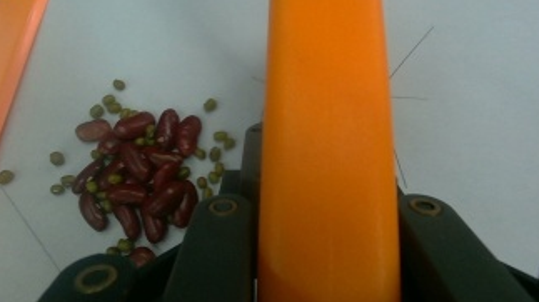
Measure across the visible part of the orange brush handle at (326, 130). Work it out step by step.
Actual span ≈ 2.5 cm
Opposite edges: (264, 130), (391, 130)
Apparent span = 391 - 264 = 127 px
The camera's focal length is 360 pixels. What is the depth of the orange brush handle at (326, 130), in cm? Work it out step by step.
Depth = focal length · actual span / apparent span = 360 · 2.5 / 127 = 7.1 cm
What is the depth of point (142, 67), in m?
0.15
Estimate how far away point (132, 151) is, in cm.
13.0
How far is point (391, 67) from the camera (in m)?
0.15
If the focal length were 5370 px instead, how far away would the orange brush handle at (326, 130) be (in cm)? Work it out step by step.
Depth = focal length · actual span / apparent span = 5370 · 2.5 / 127 = 105.7 cm
